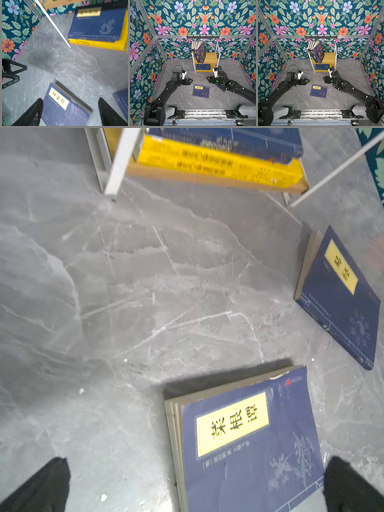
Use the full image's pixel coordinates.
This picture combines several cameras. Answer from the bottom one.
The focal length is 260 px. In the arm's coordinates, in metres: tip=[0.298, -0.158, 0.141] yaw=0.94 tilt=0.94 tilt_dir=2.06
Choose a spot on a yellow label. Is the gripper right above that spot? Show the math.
Yellow label: pixel (233, 424)
Going straight down, the gripper lands at: (108, 448)
Offset right in the image ≈ 0.108 m
Offset up in the image ≈ 0.015 m
Image right, in the arm's axes = (cos(yaw), sin(yaw)) = (cos(0.94), sin(0.94)) = (0.590, 0.808)
Image up, in the arm's axes = (-sin(yaw), cos(yaw)) = (-0.808, 0.590)
Move = offset right · image right + offset up · image up = 0.108 · (0.590, 0.808) + 0.015 · (-0.808, 0.590) = (0.052, 0.096) m
Target = tip + move = (0.298, -0.158) + (0.052, 0.096) = (0.350, -0.062) m
Length of the move = √(0.052² + 0.096²) = 0.109 m
Lined up (within 0.02 m)? 0.109 ≥ 0.02, so no
